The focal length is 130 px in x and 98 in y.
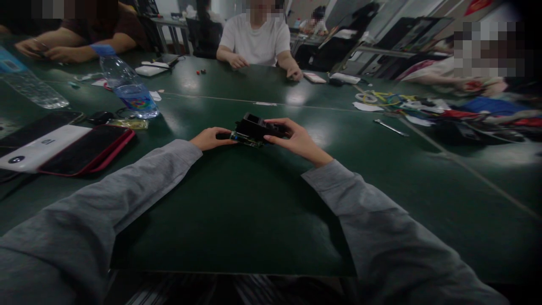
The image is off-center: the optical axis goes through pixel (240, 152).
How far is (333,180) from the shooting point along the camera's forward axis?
9.21 inches

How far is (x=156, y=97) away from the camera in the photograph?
498 mm

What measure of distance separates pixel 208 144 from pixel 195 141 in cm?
2.9

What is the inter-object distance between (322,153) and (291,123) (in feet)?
0.322

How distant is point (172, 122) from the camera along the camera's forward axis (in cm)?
407.0

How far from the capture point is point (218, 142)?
31.6 centimetres

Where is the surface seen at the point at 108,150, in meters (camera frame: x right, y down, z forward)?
(-0.292, -0.006, 0.291)

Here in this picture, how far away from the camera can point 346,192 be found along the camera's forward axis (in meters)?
0.221

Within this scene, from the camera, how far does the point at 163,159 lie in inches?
9.80

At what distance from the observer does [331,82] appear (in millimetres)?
765

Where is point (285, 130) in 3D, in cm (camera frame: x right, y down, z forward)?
(10.5, -6.4, 29.5)

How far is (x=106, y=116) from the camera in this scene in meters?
0.381

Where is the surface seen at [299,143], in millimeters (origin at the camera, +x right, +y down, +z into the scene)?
(117, -22, 256)

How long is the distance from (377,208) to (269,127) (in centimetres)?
24.0

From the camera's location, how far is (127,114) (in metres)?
0.435
